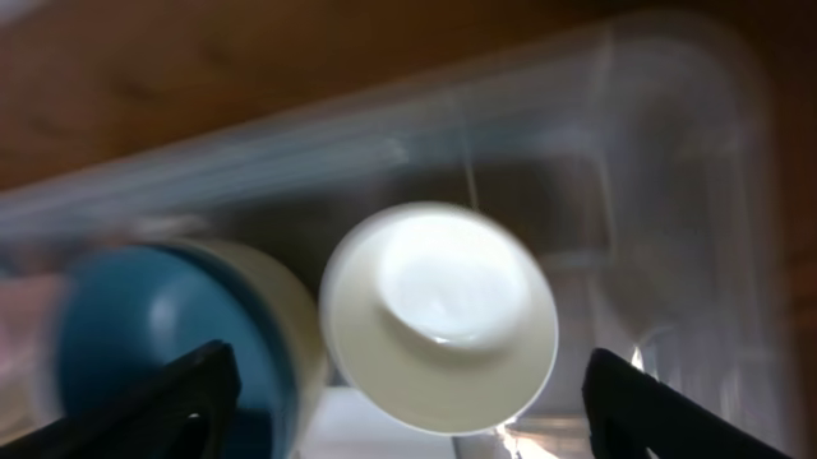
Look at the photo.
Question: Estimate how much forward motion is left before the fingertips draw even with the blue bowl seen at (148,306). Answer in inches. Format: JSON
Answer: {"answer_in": 6}

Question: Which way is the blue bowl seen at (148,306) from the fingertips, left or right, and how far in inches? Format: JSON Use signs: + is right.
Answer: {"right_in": -7}

